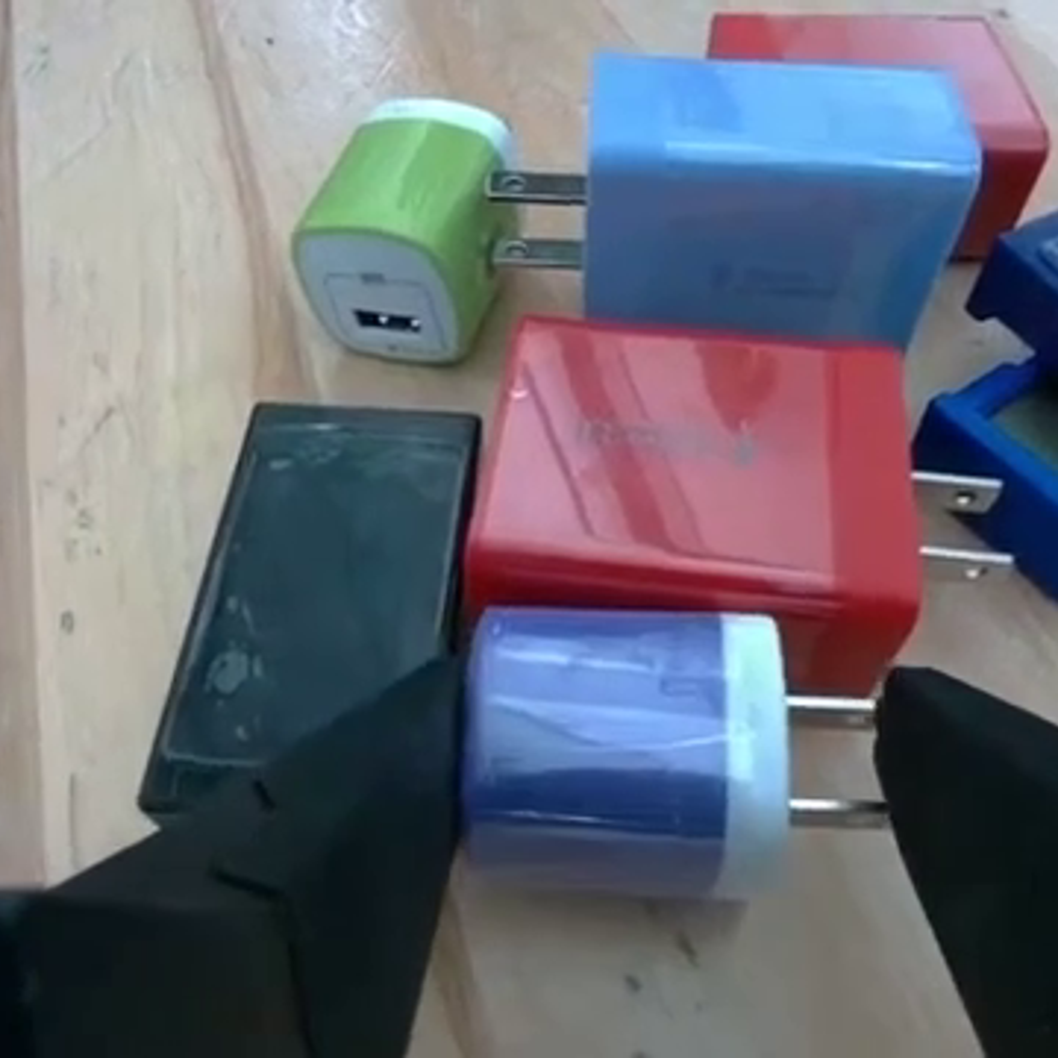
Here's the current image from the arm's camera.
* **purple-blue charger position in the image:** (601, 747)
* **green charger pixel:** (401, 265)
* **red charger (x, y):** (703, 504)
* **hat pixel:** Not found
